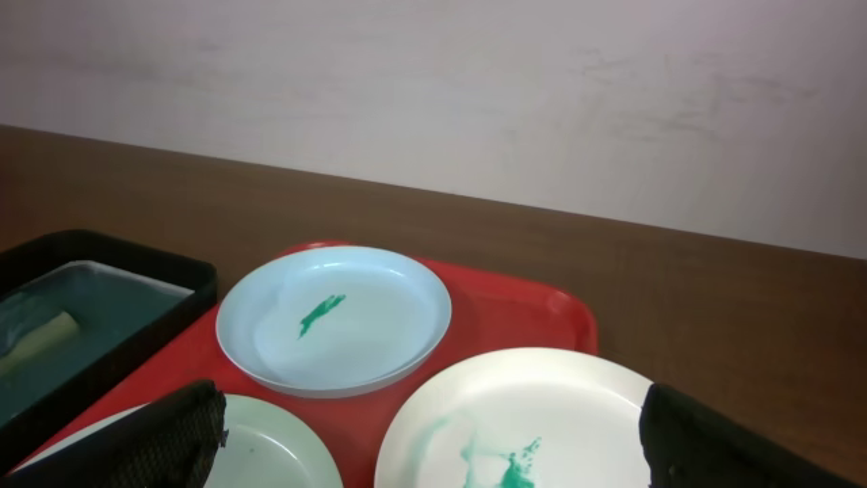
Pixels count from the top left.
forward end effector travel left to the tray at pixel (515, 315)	264 millimeters.
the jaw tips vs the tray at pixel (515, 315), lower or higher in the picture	Lower.
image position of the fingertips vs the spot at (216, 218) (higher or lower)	Lower.
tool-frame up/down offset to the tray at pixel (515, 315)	Down: 154 millimeters.
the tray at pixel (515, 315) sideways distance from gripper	Right: 76 millimeters.
